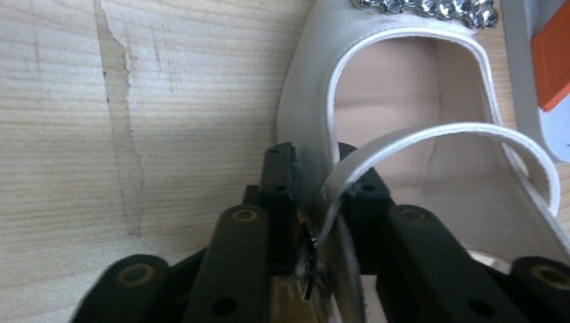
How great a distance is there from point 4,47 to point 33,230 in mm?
64

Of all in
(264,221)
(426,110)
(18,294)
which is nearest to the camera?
(264,221)

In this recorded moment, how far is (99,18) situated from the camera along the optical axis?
0.112 meters

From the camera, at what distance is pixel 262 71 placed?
13.0 cm

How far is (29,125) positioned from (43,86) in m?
0.015

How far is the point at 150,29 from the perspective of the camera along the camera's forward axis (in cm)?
11.7

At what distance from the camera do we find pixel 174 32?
4.72 inches

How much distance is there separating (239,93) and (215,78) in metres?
0.011

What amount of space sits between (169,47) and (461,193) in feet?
0.436

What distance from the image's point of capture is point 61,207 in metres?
0.106

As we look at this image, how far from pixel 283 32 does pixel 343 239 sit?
0.096 metres

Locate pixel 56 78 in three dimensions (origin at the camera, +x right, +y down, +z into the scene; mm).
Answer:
(-83, -30, 107)

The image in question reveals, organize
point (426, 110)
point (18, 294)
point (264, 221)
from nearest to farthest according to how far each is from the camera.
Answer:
point (264, 221) < point (18, 294) < point (426, 110)

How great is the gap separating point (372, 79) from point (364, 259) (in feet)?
0.311

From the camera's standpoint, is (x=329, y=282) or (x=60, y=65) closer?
(x=329, y=282)

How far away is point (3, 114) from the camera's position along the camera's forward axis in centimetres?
10.2

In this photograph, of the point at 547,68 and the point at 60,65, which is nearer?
the point at 60,65

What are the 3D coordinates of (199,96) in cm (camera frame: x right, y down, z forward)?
(-3.5, -2.6, 12.2)

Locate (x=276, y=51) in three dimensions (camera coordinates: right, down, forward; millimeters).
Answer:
(-4, -48, 132)

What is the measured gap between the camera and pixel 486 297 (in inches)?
1.97

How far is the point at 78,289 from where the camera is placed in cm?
10.6

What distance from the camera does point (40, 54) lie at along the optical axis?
106mm
